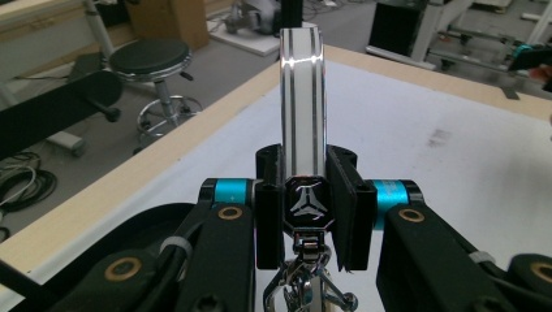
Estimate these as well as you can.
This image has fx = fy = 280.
Prompt: Compute the depth of the surface at [108, 124] in camera coordinates.
[a] 1567 mm
[b] 2880 mm
Response: a

Prompt: Which is the more faraway one, the surface at [271, 165] or the surface at [453, 160]?
[a] the surface at [271, 165]
[b] the surface at [453, 160]
Response: b

Prompt: Find the distance between the surface at [43, 56] and the camera.
[a] 719 mm
[b] 1432 mm
Response: b

Prompt: distance the surface at [108, 124] and the surface at [271, 165]
[a] 961 mm
[b] 524 mm
[c] 1761 mm
Response: c

